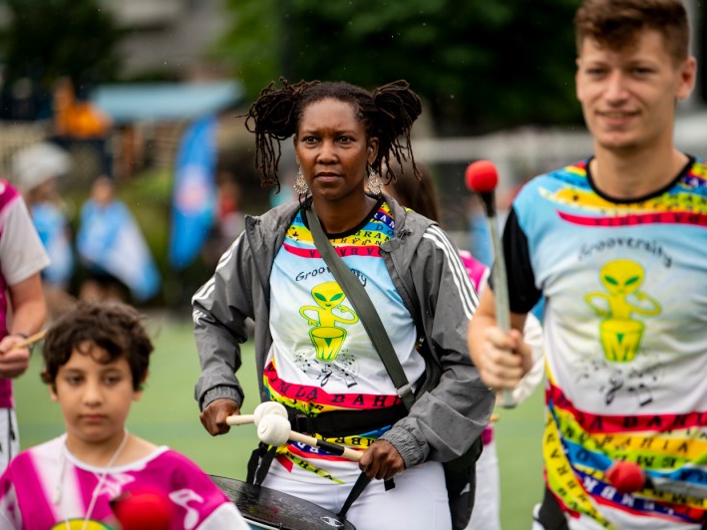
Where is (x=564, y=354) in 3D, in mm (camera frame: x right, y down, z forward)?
(569, 240, 6075)

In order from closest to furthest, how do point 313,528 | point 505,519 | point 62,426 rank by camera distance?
point 313,528, point 505,519, point 62,426

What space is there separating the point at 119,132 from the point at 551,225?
49963 mm

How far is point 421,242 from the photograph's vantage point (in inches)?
306

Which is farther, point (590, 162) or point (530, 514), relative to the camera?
point (530, 514)

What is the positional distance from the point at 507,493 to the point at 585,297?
31.4ft

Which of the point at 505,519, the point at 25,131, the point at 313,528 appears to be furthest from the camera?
the point at 25,131

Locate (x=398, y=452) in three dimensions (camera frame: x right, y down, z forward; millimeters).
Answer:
(146, 613, 7362)

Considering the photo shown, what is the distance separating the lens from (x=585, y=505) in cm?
604

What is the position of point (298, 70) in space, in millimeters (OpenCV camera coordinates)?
(-903, -3210, 37201)

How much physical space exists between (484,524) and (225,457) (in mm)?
7885

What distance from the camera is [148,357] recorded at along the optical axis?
258 inches

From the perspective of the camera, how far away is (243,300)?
8325 mm

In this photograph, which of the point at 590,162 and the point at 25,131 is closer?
the point at 590,162

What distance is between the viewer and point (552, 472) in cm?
625

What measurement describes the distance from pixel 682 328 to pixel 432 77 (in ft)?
111

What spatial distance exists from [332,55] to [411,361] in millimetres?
32156

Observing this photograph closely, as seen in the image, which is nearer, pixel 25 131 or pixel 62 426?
pixel 62 426

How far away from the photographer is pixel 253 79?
4610 centimetres

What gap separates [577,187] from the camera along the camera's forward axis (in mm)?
6062

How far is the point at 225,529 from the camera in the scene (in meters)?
6.15

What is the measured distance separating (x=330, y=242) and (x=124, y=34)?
4733 cm

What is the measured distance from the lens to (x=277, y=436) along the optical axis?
7219 mm
